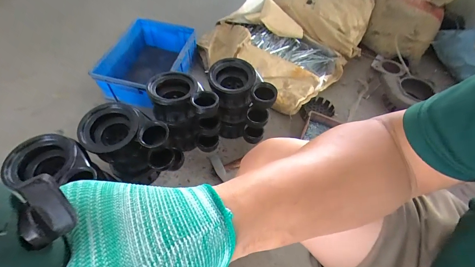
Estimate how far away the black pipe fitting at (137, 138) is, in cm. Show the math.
Edges: (100, 104), (173, 170)
Actual size ≈ 28.4 cm
Apparent size = √((173 − 100)² + (170 − 104)²) = 98 px
Focal length ≈ 240 px
Distance from the camera = focal length × actual size ÷ apparent size = 240 × 28.4 ÷ 98 = 69.6 cm
